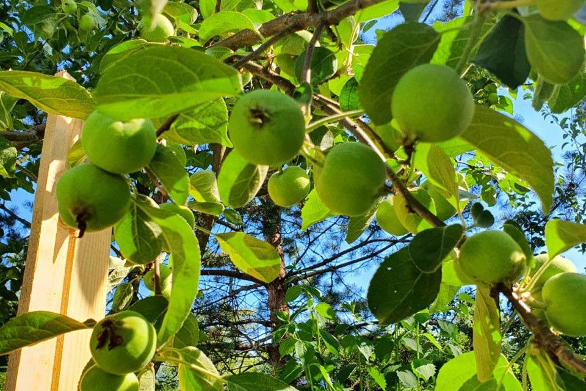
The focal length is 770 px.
The thin twig at (310, 53) sits 48.4 cm from the camera.
The depth of the point at (294, 121) is 39.8 cm.
Measured from the camera, the small green fruit at (432, 104) is 37.5 cm away.
In the real scene, the green leaf at (180, 266) and the apple cluster at (105, 172) are separated by 7.0 cm, point to point.
